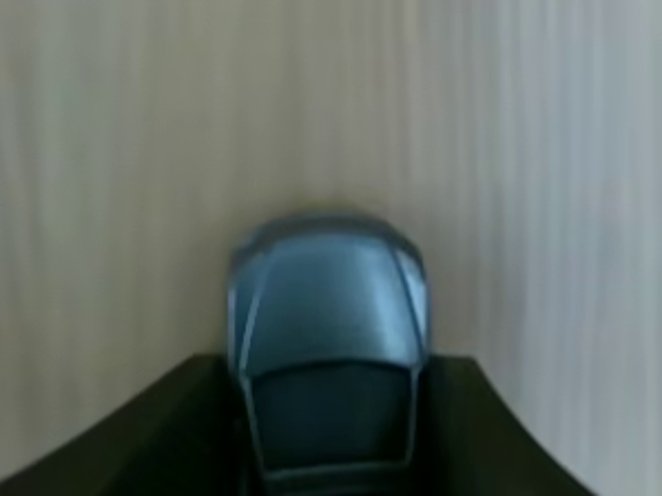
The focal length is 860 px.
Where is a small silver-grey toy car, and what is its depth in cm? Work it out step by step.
Pixel: (326, 300)
Opposite edges: (240, 445), (415, 445)
Size in the image = 415 - 240 = 175 px
Real size ~ 2.1 cm
Depth = focal length * real size / size in the image = 860 * 2.1 / 175 = 10.3 cm
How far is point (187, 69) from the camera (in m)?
0.11
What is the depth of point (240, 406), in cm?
10.3
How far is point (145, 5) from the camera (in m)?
0.10
